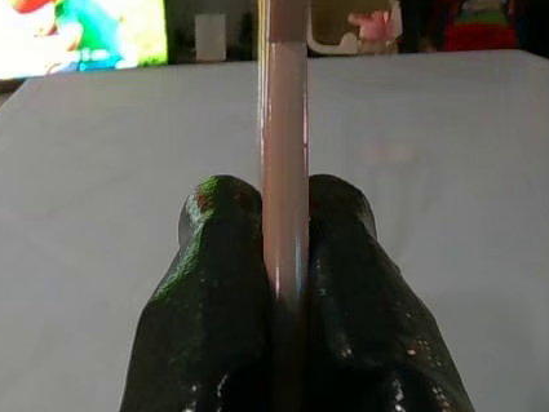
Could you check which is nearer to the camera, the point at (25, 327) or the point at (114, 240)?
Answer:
point at (25, 327)
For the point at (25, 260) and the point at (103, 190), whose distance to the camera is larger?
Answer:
point at (103, 190)
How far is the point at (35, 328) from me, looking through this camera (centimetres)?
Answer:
25.6
